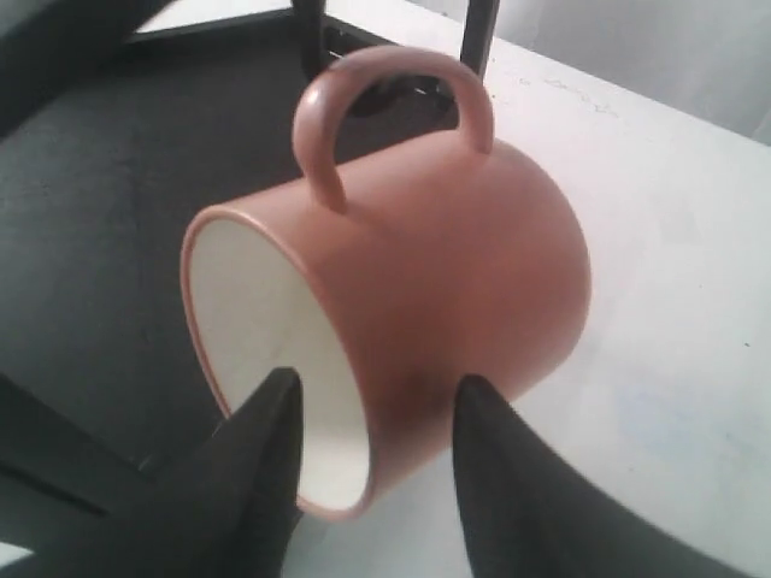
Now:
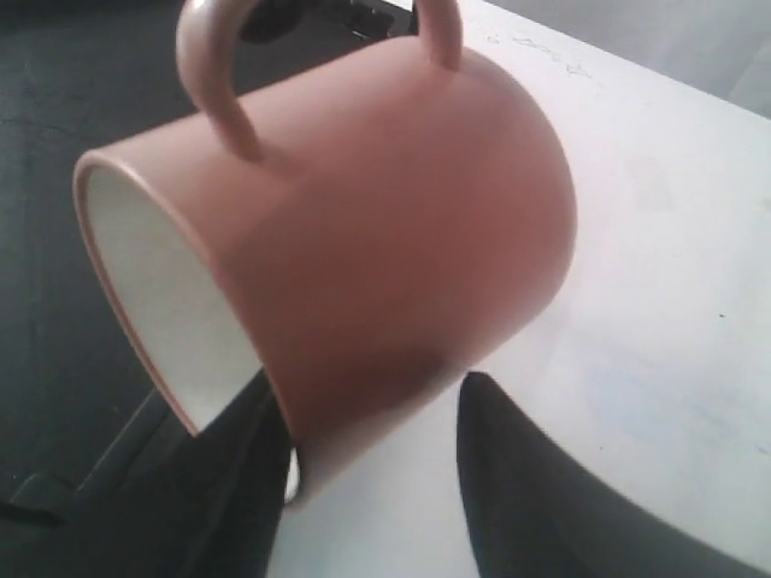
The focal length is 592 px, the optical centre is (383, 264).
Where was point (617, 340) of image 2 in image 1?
[645, 365]
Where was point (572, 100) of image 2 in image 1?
[600, 138]
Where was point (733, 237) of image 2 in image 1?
[757, 270]
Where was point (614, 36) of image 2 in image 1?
[641, 77]
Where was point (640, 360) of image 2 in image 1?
[667, 385]
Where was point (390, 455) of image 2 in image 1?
[429, 469]
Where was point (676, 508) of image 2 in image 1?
[703, 528]
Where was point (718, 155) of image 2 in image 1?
[742, 191]
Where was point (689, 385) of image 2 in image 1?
[715, 411]
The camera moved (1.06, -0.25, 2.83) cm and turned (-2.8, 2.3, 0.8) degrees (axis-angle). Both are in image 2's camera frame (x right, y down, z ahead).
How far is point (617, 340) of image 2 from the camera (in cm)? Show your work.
Match in image 1: (645, 365)
Lens distortion: small
Without the rotation = (645, 365) rotated by (2.8, -2.3, -0.8) degrees = (617, 331)
Parallax in y = 331 - 340 = -9 px, too small to triangulate
Depth by eye ~ 37.5 cm
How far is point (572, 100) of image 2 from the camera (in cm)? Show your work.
Match in image 1: (600, 138)
Lens distortion: small
Without the rotation = (600, 138) rotated by (2.8, -2.3, -0.8) degrees = (574, 107)
Parallax in y = 107 - 100 = 7 px, too small to triangulate
Depth by eye ~ 47.8 cm
